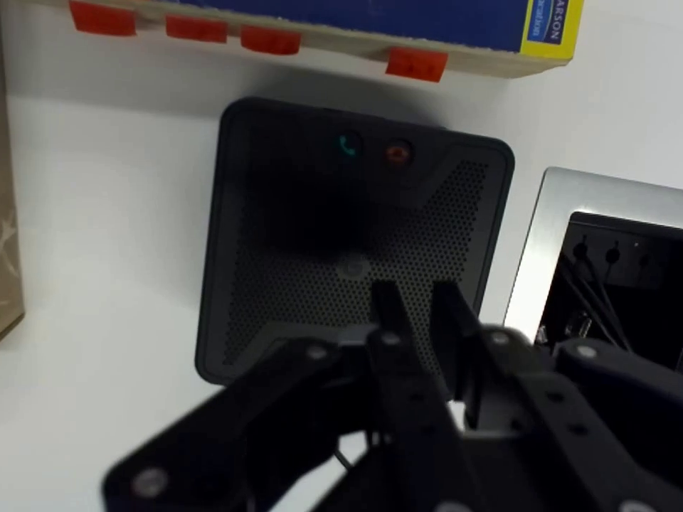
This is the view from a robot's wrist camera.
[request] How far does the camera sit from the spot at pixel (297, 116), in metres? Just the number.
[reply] 0.193
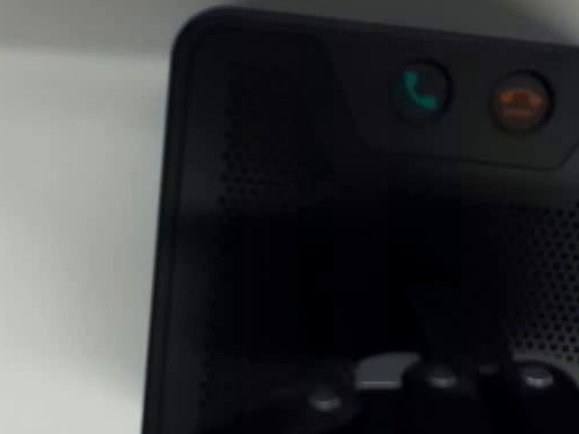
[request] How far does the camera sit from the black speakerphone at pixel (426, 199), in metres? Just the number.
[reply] 0.164
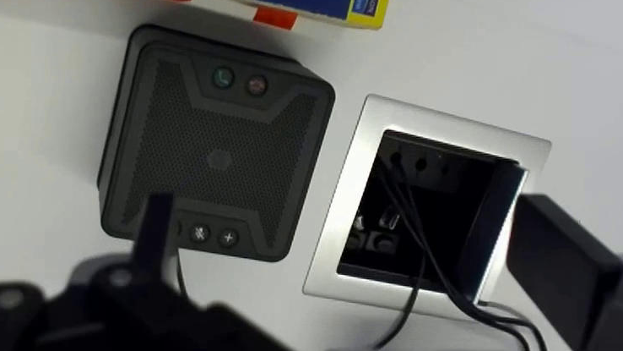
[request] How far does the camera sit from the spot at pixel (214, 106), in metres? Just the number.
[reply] 0.341
